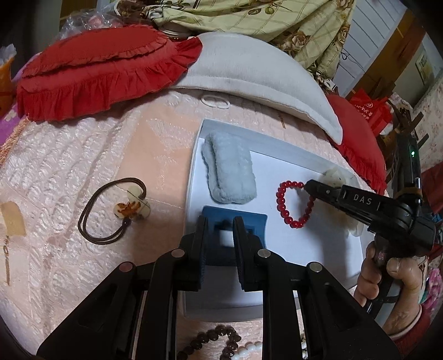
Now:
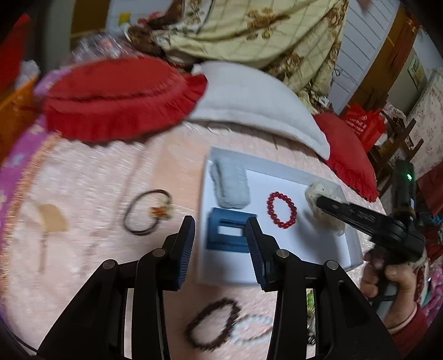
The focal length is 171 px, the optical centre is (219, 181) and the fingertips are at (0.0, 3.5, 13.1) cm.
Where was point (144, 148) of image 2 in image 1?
[117, 123]
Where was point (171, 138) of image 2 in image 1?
[152, 110]
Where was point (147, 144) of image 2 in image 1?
[122, 118]
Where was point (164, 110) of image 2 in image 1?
[143, 76]
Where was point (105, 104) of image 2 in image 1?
[73, 74]
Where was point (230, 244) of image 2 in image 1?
[229, 258]
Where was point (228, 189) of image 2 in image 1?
[226, 176]
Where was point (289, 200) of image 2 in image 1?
[303, 192]
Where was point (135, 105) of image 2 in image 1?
[108, 71]
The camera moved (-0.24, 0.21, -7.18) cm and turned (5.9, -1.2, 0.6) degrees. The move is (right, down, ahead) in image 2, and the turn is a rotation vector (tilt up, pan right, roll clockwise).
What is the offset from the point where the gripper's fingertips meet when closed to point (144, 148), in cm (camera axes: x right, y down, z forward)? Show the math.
Same point in image 1: (117, 123)
Lens distortion: too large to triangulate
Depth by eye ~ 26.2 cm
Right of the camera ~ -12.4 cm
Down from the camera ~ -5.6 cm
Offset = (right, down, depth) - fingertips = (-12.4, -5.6, 26.2) - (0.0, 3.5, 13.1) = (-12.4, -9.1, 13.1) cm
Between the fingers? no
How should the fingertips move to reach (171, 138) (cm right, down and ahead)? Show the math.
Same point in image 1: (152, 110)
Lens distortion: too large to triangulate
Depth by eye ~ 28.4 cm
Right of the camera ~ -8.3 cm
Down from the camera ~ -7.5 cm
Offset = (right, down, depth) - fingertips = (-8.3, -7.5, 28.4) - (0.0, 3.5, 13.1) = (-8.3, -11.0, 15.3) cm
Between the fingers? no
